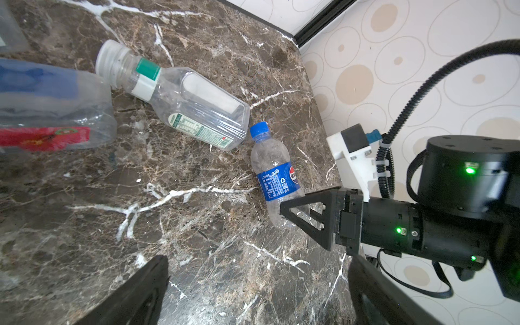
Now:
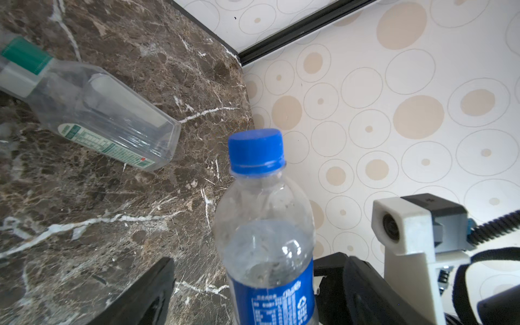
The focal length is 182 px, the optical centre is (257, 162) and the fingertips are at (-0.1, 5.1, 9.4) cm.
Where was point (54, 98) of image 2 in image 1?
[164, 97]
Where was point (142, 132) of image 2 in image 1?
[222, 114]
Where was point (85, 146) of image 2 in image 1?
[184, 132]
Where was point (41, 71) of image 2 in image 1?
[156, 78]
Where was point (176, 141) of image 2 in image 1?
[247, 122]
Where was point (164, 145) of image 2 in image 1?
[239, 124]
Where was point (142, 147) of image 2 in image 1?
[223, 127]
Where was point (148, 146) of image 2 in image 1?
[227, 125]
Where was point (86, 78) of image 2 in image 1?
[181, 77]
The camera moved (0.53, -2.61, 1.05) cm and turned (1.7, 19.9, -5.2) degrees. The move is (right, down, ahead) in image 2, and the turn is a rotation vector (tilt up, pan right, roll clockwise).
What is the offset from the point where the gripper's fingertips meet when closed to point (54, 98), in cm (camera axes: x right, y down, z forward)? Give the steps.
Same point in image 1: (164, 97)
Lens distortion: small
Corrected for the turn = (164, 97) rotated by (-1.7, -19.9, 5.2) degrees = (73, 71)
Disparity in y = 71 - 98 = -27 px
Pixels from centre = 71 - 162 = -91 px
Depth = (focal length * move down - pixels from centre * move ahead) / disparity = (182 * (-2.61) - (-91) * 1.05) / (-27) = (-475.02 - (-95.55)) / (-27) = -379.47 / (-27) = 14.1 cm
Right of the camera: about -15.9 cm
Down from the camera: about -4.7 cm
From the fingertips = (right, down, depth) - fingertips = (-15.9, -4.7, 14.1) - (-0.1, 5.1, 9.4) = (-15.8, -9.8, 4.7) cm
Between the fingers? no
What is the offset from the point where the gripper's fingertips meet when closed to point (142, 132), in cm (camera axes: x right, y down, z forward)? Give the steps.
Same point in image 1: (222, 114)
Lens distortion: small, but non-square pixels can throw off triangulation
Estimated depth: about 18.3 cm
Right of the camera = (x - centre x) * depth / focal length = (142 - 257) * 18.3 / 182 = -11.6 cm
Down from the camera = (y - centre y) * depth / focal length = (132 - 162) * 18.3 / 182 = -3.0 cm
From the fingertips = (right, down, depth) - fingertips = (-11.6, -3.0, 18.3) - (-0.1, 5.1, 9.4) = (-11.5, -8.1, 8.9) cm
Between the fingers? no
